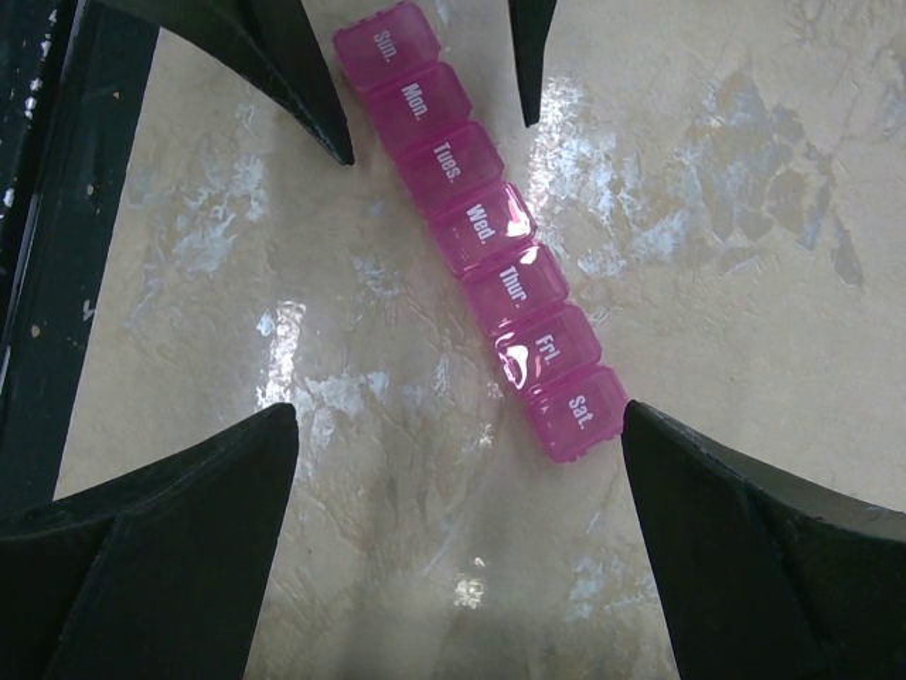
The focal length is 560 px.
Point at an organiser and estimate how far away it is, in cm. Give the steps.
Pixel: (416, 102)
Edge pixels: (442, 252), (526, 208)
Apparent size = √((526 - 442)² + (252 - 208)²) = 95 px
True size ≈ 3.9 cm
Depth = focal length · true size / apparent size = 560 · 3.9 / 95 = 23.0 cm
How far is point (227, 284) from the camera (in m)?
0.238
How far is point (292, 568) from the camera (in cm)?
23.2
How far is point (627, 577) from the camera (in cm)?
24.2
